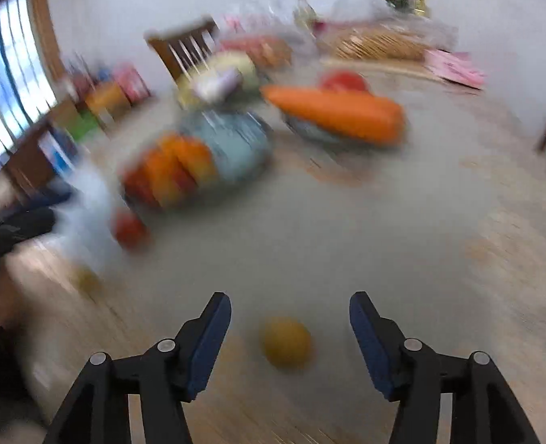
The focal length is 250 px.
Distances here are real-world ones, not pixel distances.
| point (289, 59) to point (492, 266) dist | 57.9 cm |
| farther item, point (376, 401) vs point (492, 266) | point (492, 266) |
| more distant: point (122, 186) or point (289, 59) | point (289, 59) |
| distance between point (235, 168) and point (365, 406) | 22.1 cm |
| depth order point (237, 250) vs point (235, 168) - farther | point (235, 168) |
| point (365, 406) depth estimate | 9.7 cm |
